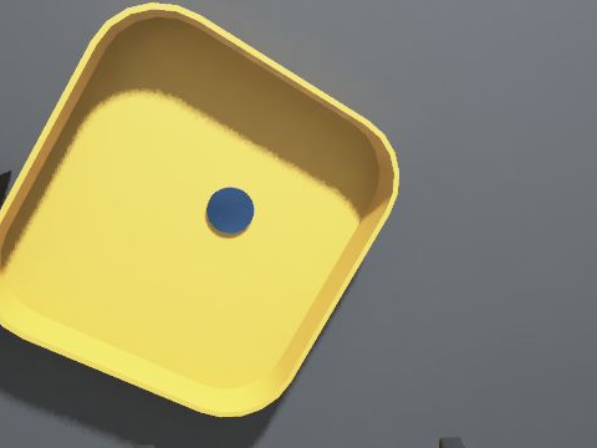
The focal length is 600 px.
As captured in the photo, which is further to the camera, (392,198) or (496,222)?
(496,222)

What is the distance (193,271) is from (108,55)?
98 millimetres

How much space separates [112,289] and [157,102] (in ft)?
0.275

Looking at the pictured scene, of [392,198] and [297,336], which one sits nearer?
[392,198]

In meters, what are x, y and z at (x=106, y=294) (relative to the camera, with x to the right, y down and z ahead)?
(-0.084, 0.031, 0.268)

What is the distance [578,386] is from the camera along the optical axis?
1.062 ft

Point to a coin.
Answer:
(230, 209)

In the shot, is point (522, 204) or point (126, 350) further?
point (522, 204)

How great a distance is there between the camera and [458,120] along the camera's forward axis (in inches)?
11.08

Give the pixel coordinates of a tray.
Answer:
(142,229)

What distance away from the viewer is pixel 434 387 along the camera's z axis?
0.308 meters

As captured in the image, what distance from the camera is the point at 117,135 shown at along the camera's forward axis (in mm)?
255

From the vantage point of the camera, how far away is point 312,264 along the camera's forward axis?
0.921 ft

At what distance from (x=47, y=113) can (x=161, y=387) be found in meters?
0.124

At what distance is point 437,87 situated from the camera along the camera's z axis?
0.907 feet

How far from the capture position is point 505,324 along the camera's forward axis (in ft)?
1.010

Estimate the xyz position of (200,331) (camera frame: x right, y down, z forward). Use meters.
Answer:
(-0.045, 0.050, 0.278)

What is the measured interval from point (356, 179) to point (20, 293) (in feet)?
0.507

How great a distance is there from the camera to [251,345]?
284 mm
